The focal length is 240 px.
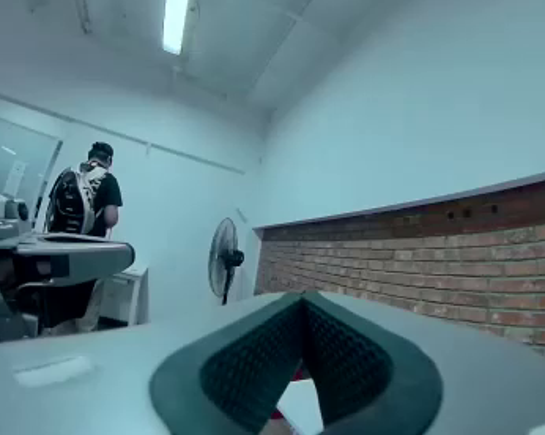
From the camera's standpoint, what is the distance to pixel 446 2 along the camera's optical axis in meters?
0.794

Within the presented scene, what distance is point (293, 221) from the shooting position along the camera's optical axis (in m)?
2.093

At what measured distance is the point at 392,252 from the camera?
1220 mm

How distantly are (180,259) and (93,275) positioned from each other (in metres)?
2.919

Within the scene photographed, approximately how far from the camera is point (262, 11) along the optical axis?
1823 millimetres

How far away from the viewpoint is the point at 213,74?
9.548 feet

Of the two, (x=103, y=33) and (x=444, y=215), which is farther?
(x=103, y=33)

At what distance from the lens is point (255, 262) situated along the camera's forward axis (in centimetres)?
313.4

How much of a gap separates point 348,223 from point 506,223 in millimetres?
1007

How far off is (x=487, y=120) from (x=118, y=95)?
377.9cm

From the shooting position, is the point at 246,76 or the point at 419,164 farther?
the point at 246,76

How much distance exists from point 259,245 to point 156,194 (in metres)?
1.438

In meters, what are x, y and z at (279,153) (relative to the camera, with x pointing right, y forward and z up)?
(0.077, 2.756, 0.754)

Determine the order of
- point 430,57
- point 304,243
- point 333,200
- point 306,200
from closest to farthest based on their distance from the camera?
point 430,57
point 333,200
point 306,200
point 304,243

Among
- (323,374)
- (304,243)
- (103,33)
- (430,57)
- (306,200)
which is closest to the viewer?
(323,374)

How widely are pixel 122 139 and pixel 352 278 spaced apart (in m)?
3.038

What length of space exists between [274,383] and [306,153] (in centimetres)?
212.9

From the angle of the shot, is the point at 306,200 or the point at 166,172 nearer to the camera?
the point at 306,200

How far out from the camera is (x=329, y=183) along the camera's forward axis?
1661 mm

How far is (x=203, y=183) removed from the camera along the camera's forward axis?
3.078m

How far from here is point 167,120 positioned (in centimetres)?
293.0

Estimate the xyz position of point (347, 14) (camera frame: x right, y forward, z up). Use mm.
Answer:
(645, 1598, 1812)

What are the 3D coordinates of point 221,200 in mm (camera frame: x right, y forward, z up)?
(-676, 3139, 208)
